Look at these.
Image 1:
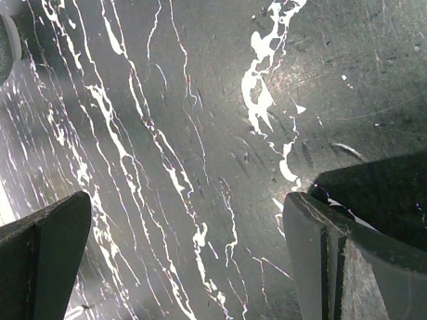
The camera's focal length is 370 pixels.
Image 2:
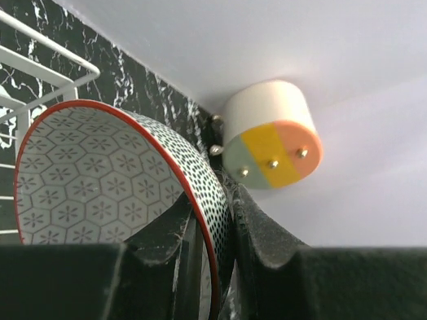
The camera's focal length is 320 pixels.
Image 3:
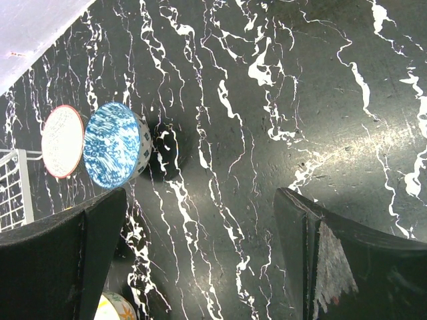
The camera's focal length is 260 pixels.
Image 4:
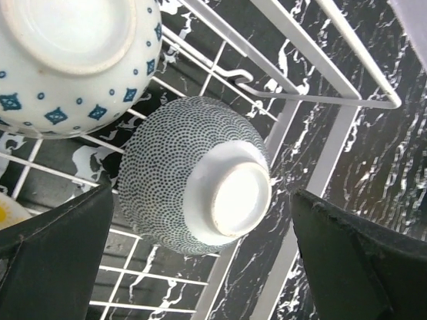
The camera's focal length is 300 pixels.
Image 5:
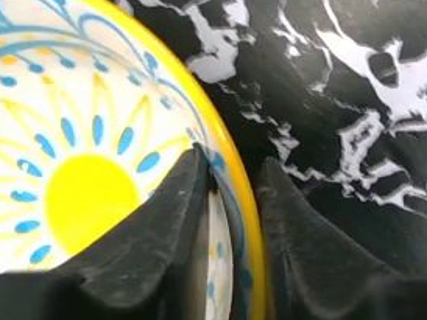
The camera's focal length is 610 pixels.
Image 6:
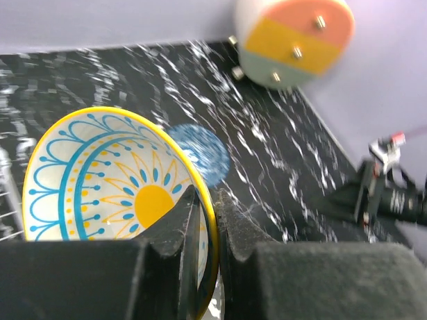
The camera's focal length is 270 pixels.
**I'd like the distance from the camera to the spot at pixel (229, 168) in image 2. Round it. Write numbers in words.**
eighty centimetres

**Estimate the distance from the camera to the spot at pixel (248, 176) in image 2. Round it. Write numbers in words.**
eighty-two centimetres

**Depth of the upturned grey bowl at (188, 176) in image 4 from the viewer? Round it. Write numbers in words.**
seventeen centimetres

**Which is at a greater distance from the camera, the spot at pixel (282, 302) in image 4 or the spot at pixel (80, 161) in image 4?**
the spot at pixel (282, 302) in image 4

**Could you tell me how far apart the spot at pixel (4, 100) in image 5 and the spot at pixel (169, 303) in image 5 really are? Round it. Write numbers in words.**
twelve centimetres

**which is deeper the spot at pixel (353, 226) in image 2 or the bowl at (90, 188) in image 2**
the spot at pixel (353, 226) in image 2

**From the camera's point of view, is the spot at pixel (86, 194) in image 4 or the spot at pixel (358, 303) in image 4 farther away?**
the spot at pixel (86, 194) in image 4

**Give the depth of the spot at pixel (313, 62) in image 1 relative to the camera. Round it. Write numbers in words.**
thirteen centimetres

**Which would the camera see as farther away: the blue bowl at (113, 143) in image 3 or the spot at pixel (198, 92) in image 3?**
the blue bowl at (113, 143) in image 3

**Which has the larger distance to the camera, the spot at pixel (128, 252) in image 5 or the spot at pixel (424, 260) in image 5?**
the spot at pixel (424, 260) in image 5

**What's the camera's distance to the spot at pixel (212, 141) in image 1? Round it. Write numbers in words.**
nineteen centimetres

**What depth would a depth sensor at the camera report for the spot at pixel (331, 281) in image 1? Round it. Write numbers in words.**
ten centimetres

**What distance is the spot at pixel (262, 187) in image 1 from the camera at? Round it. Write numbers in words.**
seventeen centimetres

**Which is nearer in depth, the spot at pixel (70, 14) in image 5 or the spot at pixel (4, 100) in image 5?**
the spot at pixel (70, 14) in image 5

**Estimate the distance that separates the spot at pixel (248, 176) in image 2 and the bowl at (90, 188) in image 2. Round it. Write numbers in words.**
sixty-six centimetres

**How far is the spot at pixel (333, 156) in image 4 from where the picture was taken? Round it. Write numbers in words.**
twenty-two centimetres

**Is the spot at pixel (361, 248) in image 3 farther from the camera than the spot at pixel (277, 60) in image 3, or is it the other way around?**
the spot at pixel (277, 60) in image 3

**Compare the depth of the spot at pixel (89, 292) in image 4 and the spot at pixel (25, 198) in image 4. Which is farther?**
the spot at pixel (25, 198) in image 4

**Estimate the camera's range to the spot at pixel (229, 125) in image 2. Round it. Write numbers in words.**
seventy-nine centimetres

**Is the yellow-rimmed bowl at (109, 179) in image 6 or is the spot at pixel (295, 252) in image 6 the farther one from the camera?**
the yellow-rimmed bowl at (109, 179) in image 6

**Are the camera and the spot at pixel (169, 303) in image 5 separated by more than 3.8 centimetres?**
yes

